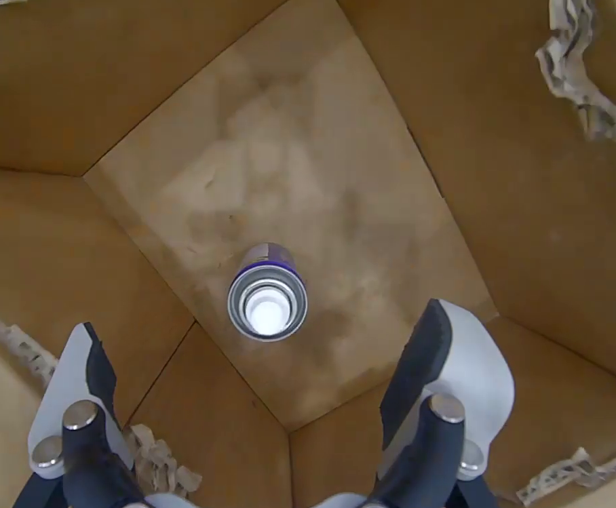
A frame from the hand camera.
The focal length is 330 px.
1. Along the viewing direction, how far away is the spot at [521, 256]? Use m.
0.221 metres
2. Along the viewing direction, how far away is the spot at [74, 460]? Use m.
0.062 metres
3. Along the viewing direction, how far away is the spot at [328, 105]? Use m.
0.251 metres
4. Along the viewing direction, how far away is the spot at [146, 413]? Use m.
0.164 metres
5. Along the viewing direction, how far away is the spot at [189, 136]? Use m.
0.246 metres
6. Along the viewing direction, how far away is the spot at [298, 428]? Use m.
0.303 metres
7. In this image, is the spot at [163, 437] over 0.3 metres away from the camera? (yes/no)
No
